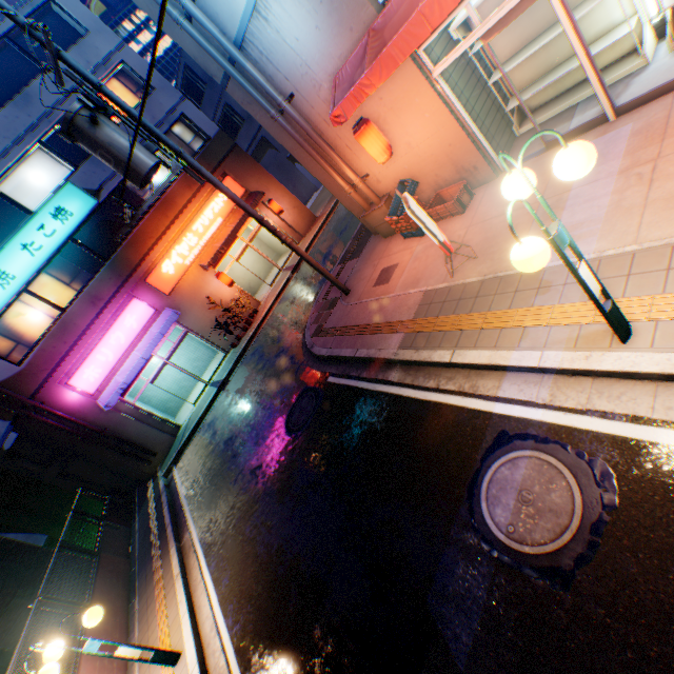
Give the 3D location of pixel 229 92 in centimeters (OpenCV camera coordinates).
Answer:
(-280, -634, 873)

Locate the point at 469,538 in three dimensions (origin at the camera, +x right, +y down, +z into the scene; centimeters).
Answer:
(151, 231, 386)

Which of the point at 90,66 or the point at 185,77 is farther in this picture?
the point at 185,77

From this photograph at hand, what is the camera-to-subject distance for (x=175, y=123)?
16641mm

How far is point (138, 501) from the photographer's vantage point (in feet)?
49.3

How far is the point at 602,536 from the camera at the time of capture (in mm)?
3014

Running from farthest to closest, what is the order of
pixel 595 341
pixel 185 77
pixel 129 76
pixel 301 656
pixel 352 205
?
pixel 185 77 > pixel 129 76 > pixel 352 205 > pixel 301 656 > pixel 595 341

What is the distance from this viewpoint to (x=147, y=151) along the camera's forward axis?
7301 mm

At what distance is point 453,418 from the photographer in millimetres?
4949

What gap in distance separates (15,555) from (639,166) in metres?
19.1

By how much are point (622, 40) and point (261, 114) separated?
764cm

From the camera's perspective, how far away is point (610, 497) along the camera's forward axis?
3.12 metres

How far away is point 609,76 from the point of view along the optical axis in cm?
616

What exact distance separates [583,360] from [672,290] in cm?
107

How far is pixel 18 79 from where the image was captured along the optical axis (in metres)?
14.1

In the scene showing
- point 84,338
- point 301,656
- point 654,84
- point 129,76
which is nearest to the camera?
point 301,656

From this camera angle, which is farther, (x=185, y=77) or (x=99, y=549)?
(x=185, y=77)

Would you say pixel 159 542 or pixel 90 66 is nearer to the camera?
pixel 159 542

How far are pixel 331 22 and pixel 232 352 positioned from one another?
14171 mm

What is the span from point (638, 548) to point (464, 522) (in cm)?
161

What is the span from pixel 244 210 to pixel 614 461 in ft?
28.0

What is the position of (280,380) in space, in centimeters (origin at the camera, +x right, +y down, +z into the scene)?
(-182, 141, 1087)

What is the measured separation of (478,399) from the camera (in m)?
4.80
